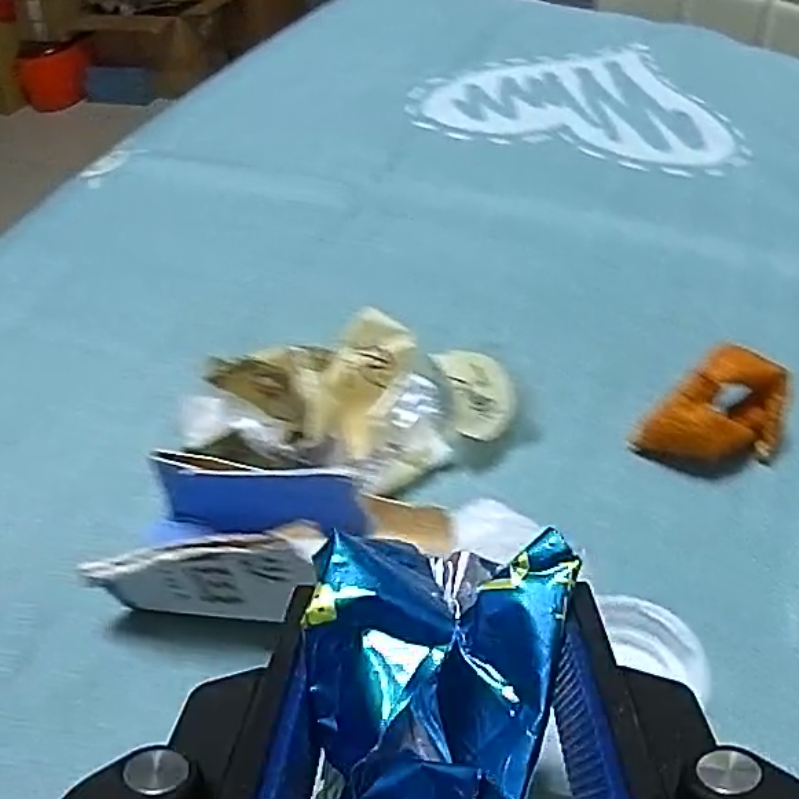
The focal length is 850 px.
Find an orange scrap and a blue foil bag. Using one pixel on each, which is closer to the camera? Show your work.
Orange scrap: pixel (703, 433), depth ≈ 23.3 cm
Blue foil bag: pixel (428, 663), depth ≈ 9.9 cm
Depths: 9.9 < 23.3
Closer: blue foil bag
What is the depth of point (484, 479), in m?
0.240
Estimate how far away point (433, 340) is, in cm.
28.1
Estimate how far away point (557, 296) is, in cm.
29.8
